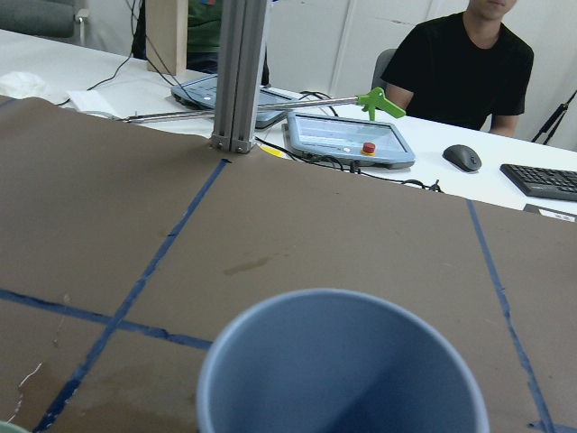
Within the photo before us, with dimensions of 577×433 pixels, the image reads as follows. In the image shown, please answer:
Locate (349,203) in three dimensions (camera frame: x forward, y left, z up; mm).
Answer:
(616, -88, 17)

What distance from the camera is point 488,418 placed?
0.357m

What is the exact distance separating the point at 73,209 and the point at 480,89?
1372 mm

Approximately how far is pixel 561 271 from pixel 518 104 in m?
1.105

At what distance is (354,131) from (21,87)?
2.630ft

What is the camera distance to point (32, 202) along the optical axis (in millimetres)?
497

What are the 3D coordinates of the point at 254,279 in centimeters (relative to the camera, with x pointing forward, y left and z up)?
(45.1, 3.8, -6.9)

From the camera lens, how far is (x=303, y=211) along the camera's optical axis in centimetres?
57.7

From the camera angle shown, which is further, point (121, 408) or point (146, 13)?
point (146, 13)

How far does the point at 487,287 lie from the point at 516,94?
1.197 meters

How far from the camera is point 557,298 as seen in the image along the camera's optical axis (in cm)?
50.9

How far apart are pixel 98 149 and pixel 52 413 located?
1.386 feet

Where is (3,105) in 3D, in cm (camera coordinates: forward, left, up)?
(69.1, 47.7, 18.2)

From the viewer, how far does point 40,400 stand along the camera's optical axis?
0.306 m

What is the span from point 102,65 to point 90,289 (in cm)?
106.8

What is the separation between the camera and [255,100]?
2.097ft

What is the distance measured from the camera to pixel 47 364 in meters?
0.330

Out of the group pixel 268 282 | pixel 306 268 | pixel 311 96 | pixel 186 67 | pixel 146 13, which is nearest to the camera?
pixel 268 282

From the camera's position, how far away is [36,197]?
507 mm

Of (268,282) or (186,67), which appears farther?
(186,67)

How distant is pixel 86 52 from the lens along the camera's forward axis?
1327 millimetres

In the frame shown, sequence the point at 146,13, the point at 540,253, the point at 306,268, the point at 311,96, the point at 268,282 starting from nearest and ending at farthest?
1. the point at 268,282
2. the point at 306,268
3. the point at 540,253
4. the point at 146,13
5. the point at 311,96

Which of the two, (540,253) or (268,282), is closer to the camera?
(268,282)
